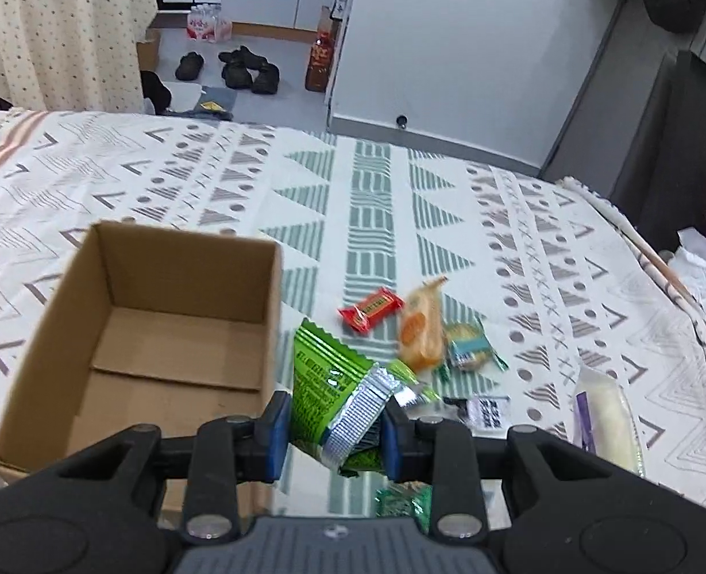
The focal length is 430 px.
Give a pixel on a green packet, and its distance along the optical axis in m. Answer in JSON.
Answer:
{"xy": [334, 381], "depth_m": 0.128}

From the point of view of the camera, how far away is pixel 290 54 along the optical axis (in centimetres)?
207.3

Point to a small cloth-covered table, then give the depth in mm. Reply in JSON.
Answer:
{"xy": [35, 25], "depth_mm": 512}

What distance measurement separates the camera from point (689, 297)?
481 millimetres

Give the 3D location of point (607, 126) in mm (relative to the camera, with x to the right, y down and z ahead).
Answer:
(879, -555, 1206)

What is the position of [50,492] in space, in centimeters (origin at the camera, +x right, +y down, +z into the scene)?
(-5.3, 3.6, 5.5)

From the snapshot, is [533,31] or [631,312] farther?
[533,31]

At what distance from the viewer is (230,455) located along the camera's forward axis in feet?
0.27

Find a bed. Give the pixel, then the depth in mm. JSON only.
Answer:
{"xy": [374, 215], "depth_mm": 510}

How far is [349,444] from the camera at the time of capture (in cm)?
12.1

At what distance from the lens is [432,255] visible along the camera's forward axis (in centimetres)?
47.9

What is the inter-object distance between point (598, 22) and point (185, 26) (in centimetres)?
232.6

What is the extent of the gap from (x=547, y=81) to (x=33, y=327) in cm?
168.0

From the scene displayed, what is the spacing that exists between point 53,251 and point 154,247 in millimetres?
179

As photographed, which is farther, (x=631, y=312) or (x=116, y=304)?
(x=631, y=312)

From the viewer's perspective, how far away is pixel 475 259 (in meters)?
0.49

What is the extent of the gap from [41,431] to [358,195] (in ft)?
1.44

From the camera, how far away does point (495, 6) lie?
118.7cm

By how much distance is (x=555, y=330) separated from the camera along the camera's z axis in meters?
0.43

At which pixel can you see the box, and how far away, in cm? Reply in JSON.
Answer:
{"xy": [155, 341], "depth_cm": 31.7}
